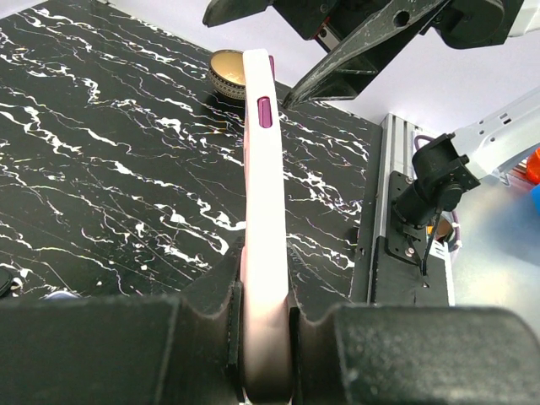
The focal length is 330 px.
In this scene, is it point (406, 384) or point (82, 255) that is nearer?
point (406, 384)

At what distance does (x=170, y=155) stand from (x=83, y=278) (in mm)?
216

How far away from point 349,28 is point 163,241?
31.0 cm

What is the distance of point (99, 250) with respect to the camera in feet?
1.24

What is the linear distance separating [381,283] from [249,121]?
0.41 metres

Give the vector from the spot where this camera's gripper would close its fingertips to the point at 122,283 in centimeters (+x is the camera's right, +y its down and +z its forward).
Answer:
(-16.4, 6.7, 21.5)

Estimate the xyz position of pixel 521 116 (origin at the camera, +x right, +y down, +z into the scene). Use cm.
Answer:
(30.4, -10.9, 39.5)

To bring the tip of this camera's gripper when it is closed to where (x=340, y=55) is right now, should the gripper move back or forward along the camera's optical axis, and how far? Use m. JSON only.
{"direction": "forward", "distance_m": 0.042}

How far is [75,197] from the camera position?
40.8 centimetres

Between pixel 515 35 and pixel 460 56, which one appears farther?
pixel 460 56

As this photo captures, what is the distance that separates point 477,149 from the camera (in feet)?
1.40

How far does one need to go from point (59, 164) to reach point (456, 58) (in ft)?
2.44

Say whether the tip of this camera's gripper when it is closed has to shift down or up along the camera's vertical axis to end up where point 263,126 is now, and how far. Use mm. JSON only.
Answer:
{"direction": "up", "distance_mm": 49}

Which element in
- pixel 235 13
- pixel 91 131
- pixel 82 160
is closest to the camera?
pixel 235 13

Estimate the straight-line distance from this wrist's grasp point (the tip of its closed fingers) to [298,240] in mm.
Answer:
330

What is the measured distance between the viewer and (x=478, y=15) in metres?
0.26

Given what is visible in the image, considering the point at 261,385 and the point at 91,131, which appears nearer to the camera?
the point at 261,385

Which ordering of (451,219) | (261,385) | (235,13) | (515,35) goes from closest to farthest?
(261,385), (235,13), (515,35), (451,219)

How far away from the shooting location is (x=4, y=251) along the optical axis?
13.65 inches

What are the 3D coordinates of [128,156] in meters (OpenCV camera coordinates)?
(-0.205, -0.071, 0.472)

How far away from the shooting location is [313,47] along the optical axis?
2.324ft

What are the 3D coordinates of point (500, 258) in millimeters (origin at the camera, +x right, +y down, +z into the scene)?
(415, 96, 588)

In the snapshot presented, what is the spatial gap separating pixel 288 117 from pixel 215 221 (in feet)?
0.97

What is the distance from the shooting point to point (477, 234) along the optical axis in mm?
608

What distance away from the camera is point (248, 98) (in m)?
0.13

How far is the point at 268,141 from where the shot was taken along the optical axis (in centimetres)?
11.8

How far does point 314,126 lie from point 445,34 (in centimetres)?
38.3
